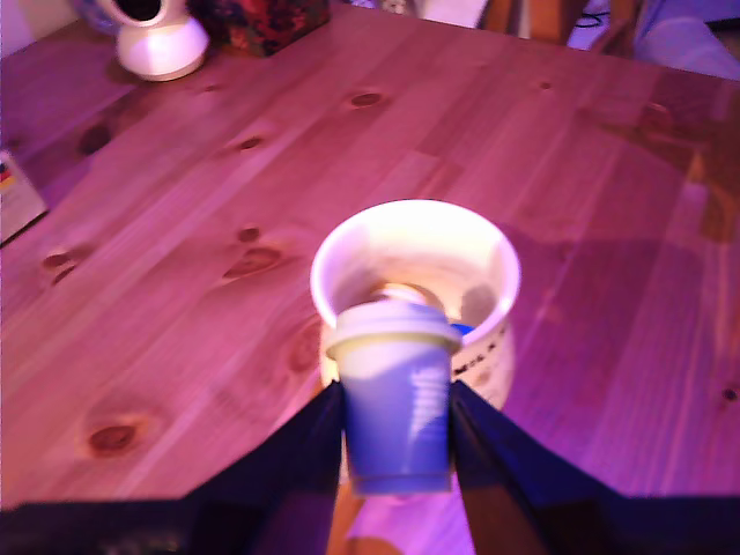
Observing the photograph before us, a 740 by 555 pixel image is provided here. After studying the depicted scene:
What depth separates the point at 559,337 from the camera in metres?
0.28

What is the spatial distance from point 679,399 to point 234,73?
0.43 meters

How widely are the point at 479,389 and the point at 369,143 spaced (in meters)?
0.25

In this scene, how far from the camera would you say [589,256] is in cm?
31.6

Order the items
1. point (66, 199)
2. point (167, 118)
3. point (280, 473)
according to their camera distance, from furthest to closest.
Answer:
point (167, 118) > point (66, 199) > point (280, 473)

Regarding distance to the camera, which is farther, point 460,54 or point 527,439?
point 460,54

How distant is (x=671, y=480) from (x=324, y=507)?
0.630 ft

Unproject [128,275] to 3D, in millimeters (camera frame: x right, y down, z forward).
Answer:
(-149, -2, 328)

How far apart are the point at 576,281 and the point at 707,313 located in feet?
0.22

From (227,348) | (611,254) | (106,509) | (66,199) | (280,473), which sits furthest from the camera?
(66,199)

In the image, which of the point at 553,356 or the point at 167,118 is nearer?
the point at 553,356

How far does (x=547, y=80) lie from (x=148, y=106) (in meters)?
0.34

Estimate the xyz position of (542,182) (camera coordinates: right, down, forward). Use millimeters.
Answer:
(119, -66, 361)

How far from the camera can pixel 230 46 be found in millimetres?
509

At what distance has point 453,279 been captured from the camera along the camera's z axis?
25.3 centimetres

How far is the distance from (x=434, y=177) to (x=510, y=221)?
65mm

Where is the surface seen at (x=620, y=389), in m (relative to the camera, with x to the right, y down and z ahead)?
(0.124, 0.055, 0.261)

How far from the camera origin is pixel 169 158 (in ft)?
1.32

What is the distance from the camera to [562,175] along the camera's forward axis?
14.38 inches

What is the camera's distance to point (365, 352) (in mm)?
118

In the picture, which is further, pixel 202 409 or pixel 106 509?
pixel 202 409

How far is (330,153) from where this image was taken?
0.40 metres

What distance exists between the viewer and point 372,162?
38.7 centimetres
